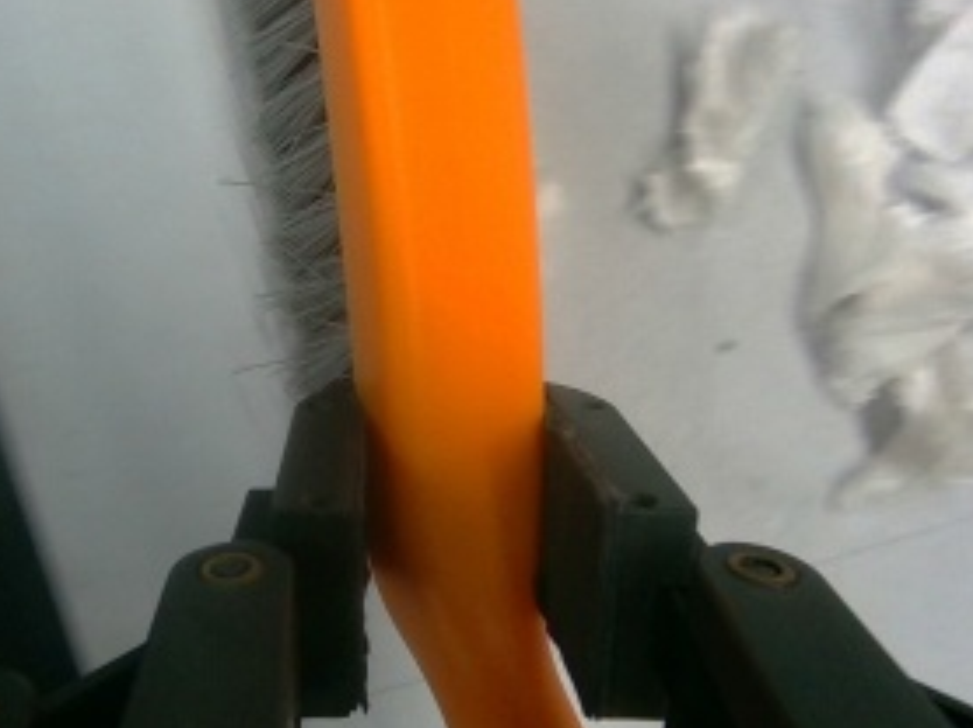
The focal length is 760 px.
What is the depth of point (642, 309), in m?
0.161
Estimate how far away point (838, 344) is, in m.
0.161
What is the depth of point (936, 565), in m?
0.164
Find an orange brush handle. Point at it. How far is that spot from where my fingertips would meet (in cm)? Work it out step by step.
Where the fingertips would meet: pixel (440, 449), depth ≈ 11.2 cm
Orange brush handle: pixel (421, 43), depth ≈ 8.4 cm
Forward = object depth − fingertip depth = 8.4 − 11.2 = -2.8 cm
Right of the fingertips ≈ -0.4 cm
Down from the fingertips ≈ -4.7 cm
Total distance = √(forward² + right² + down²) = √((-2.8)² + (-0.4)² + (-4.7)²) = 5.5 cm
